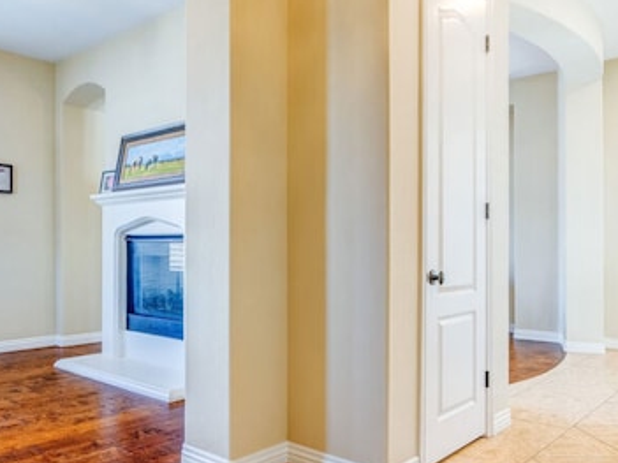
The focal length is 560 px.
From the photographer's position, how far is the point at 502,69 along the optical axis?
322cm

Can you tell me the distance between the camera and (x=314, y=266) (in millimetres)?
2546

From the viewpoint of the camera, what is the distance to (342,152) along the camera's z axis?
2.46 metres

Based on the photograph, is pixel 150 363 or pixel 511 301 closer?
pixel 150 363

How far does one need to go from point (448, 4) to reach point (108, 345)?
370 cm

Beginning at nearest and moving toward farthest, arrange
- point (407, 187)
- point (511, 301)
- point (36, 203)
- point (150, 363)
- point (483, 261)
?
point (407, 187) → point (483, 261) → point (150, 363) → point (36, 203) → point (511, 301)

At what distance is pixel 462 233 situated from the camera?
281cm

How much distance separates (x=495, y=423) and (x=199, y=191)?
2.00 meters

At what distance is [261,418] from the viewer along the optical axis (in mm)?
2494

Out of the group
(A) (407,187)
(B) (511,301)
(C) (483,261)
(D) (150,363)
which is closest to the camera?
(A) (407,187)

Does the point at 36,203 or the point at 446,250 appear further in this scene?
the point at 36,203

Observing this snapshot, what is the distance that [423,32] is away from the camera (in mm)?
2552

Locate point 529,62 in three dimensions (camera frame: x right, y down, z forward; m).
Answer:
(2.18, -1.68, 5.88)

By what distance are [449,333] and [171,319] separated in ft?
7.70

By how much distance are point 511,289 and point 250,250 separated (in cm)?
469

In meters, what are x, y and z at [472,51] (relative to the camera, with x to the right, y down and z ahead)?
(0.81, -0.90, 2.94)

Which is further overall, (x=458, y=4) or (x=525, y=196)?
(x=525, y=196)

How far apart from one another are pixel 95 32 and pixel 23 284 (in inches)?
99.5

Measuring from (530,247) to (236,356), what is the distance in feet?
15.6

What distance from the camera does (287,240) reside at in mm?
2635

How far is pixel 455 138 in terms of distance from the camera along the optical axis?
2.77m

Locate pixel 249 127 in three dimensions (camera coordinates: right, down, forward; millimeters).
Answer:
(-272, -457, 2466)

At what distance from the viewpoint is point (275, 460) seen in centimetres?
253
